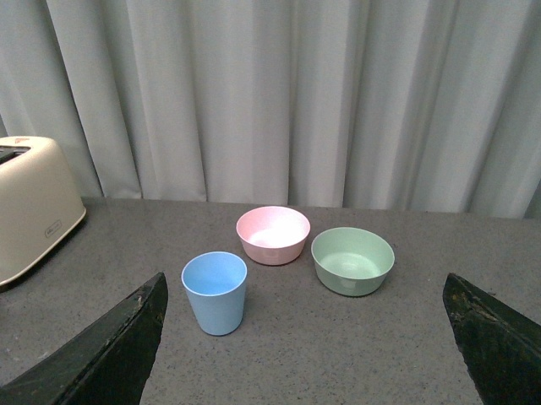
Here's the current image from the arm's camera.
[request] What is the distance between the camera and the spot at x=130, y=167 in centimetres? Number only.
[reply] 68.5
[request] Judging from the image, how far is the spot at x=137, y=181 from the spot at x=270, y=178 in centimetres? Number only.
[reply] 28.3
[request] what is distance of the spot at x=344, y=89 to the camera
(in centimetres) Number only.
[reply] 57.4
